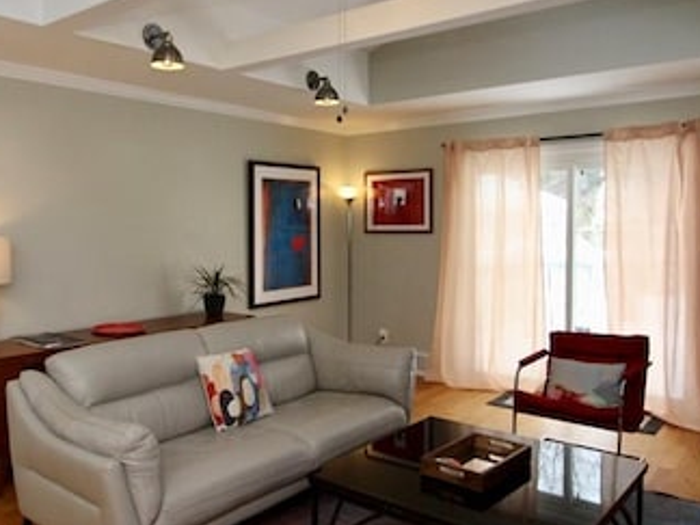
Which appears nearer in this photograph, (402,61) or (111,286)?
(111,286)

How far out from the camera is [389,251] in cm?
632

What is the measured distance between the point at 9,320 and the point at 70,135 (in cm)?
122

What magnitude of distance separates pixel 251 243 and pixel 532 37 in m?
2.57

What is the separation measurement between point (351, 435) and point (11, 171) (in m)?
2.48

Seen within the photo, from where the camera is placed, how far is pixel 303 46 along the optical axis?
12.1 feet

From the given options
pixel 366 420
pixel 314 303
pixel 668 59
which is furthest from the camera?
pixel 314 303

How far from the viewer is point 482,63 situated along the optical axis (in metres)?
4.91

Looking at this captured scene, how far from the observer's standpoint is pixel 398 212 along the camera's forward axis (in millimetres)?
6201

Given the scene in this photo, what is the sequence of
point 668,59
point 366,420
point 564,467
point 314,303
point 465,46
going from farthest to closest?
1. point 314,303
2. point 465,46
3. point 668,59
4. point 366,420
5. point 564,467

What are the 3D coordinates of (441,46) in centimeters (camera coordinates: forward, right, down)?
(510, 68, -165)

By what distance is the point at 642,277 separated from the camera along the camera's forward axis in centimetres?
502

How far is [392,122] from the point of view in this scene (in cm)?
609

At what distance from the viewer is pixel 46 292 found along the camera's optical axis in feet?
12.8

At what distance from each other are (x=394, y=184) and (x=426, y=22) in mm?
2858

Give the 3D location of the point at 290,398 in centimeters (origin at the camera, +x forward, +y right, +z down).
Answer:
(375, -36, 78)

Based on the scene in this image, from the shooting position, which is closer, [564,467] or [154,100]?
[564,467]

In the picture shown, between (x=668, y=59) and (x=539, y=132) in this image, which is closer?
(x=668, y=59)

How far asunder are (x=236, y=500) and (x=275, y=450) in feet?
1.03

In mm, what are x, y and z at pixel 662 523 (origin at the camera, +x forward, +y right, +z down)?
(3307, 1469, 1248)

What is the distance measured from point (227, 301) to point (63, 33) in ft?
8.30

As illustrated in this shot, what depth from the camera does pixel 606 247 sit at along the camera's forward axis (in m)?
5.16

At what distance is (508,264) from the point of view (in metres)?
5.58
